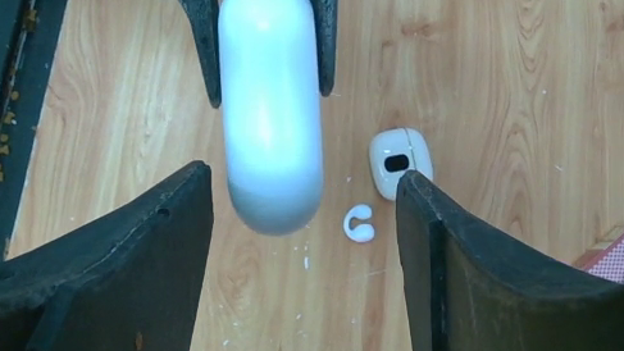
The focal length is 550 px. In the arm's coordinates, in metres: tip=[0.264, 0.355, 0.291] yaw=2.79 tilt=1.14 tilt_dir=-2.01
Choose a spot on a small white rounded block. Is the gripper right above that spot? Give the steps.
Small white rounded block: pixel (272, 121)
Going straight down, the gripper lands at: (303, 178)
Offset right in the image ≈ -0.009 m
Offset up in the image ≈ 0.010 m
Image right, in the arm's axes = (cos(yaw), sin(yaw)) = (cos(2.79), sin(2.79)) = (-0.939, 0.344)
Image up, in the arm's axes = (-sin(yaw), cos(yaw)) = (-0.344, -0.939)
Move = offset right × image right + offset up × image up = -0.009 × (-0.939, 0.344) + 0.010 × (-0.344, -0.939) = (0.005, -0.012) m
Target = tip + move = (0.264, 0.355) + (0.005, -0.012) = (0.269, 0.343) m
Length of the move = √(0.005² + (-0.012)²) = 0.013 m
Lined up (within 0.02 m)? 0.013 < 0.02, so yes
